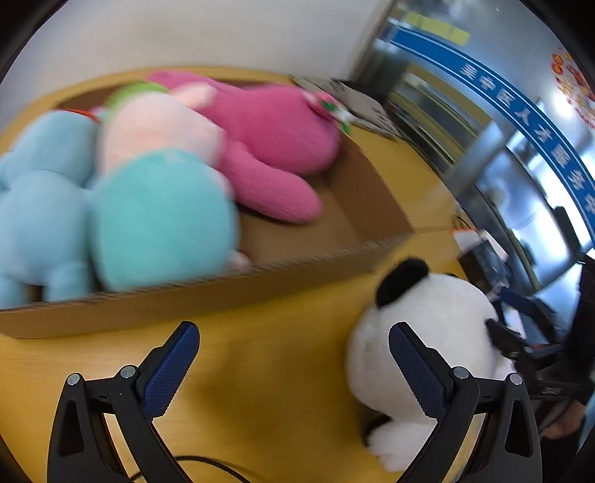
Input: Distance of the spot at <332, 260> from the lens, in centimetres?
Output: 16.7 cm
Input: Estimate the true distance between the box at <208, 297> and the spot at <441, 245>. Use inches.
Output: 17.0 in
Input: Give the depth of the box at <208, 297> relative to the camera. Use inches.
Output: 5.7 in
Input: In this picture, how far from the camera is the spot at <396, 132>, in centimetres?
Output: 60.6 cm
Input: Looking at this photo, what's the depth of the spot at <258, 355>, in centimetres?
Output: 18.5 cm
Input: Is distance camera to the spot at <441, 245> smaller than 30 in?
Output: yes
